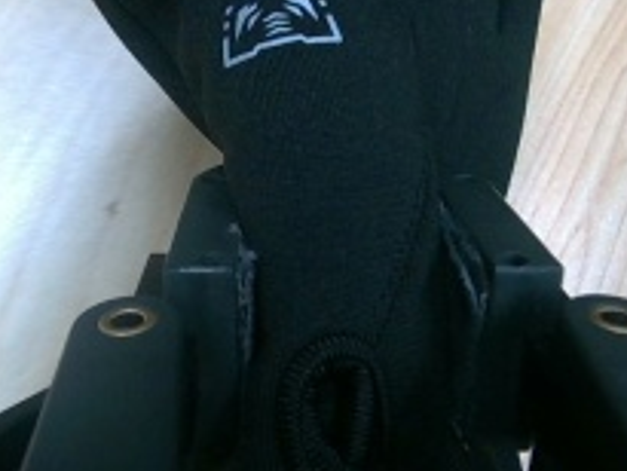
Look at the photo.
Tell me whether the spot at pixel (x=616, y=102) is closer to the camera than the white triangular logo at pixel (x=282, y=7). -> no
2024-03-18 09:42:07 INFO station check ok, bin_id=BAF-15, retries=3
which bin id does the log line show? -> BAF-15
Can you measure the spot at pixel (x=509, y=359) to the spot at pixel (x=371, y=154)? I need it in inches. -> approximately 1.3 inches
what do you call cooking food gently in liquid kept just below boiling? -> simmering
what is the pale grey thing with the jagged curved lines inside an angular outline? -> it's a logo printed on the dark fabric.
Q: distance between the spot at pixel (x=270, y=435) and the white triangular logo at pixel (x=282, y=7)? I need it in inches. -> approximately 2.3 inches
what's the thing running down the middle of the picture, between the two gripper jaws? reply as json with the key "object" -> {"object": "black fabric item, maybe a glove"}
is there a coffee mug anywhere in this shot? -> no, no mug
